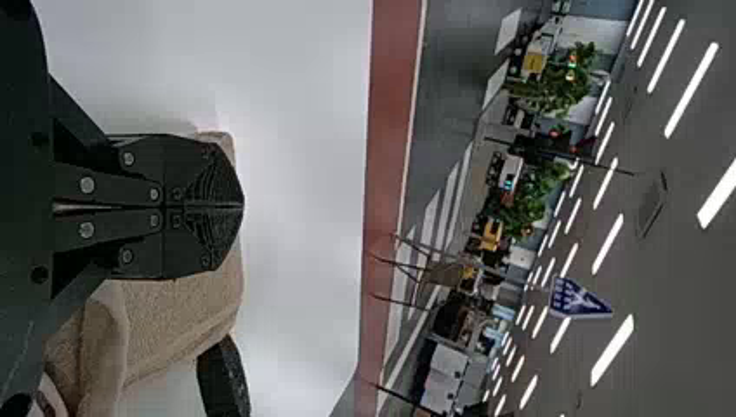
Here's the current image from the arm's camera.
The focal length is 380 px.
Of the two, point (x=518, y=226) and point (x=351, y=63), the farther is point (x=518, y=226).
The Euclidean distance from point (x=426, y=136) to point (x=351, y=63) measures 11.9 ft.
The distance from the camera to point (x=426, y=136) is 13.1 ft.
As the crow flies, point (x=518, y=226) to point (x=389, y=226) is 25.1 ft.
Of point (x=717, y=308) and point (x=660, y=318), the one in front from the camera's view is point (x=717, y=308).
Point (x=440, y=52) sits 11.9 ft from the camera.
